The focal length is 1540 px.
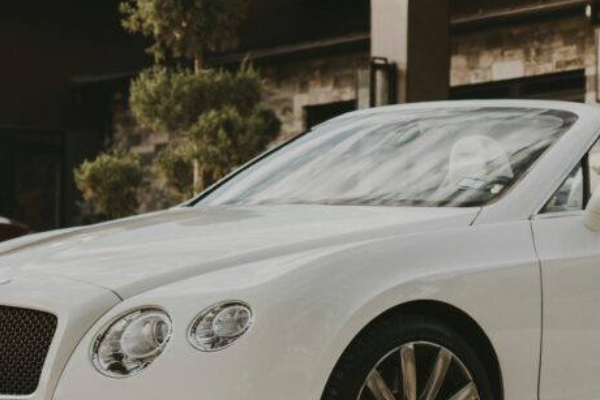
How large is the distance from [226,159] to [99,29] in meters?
8.85

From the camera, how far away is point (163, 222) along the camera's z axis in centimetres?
569

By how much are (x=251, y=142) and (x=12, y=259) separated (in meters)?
14.8

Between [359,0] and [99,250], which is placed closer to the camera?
[99,250]

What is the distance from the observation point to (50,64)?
27.5 m

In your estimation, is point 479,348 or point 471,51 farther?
point 471,51

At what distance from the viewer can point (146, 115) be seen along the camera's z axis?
2102 cm

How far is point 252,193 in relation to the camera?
623cm

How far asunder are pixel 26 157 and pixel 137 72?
2484 mm

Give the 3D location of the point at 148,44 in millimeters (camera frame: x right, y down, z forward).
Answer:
(-2772, -2849, 28715)

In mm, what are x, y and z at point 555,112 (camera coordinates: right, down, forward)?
(993, -342, 5968)

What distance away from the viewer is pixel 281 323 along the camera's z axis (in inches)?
181

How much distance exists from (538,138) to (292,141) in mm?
1345

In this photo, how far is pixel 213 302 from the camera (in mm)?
4623

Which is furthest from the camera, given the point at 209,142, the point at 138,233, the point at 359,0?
the point at 359,0

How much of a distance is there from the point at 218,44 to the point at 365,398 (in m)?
17.5

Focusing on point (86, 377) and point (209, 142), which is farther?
point (209, 142)

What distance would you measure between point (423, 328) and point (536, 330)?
0.51 metres

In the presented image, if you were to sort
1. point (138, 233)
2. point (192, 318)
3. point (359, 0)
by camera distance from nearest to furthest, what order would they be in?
point (192, 318) < point (138, 233) < point (359, 0)

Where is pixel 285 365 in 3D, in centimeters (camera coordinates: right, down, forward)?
(-4, 49, 460)

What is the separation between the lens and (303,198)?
5908mm

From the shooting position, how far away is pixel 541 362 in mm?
5212

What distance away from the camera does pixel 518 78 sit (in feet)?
64.9
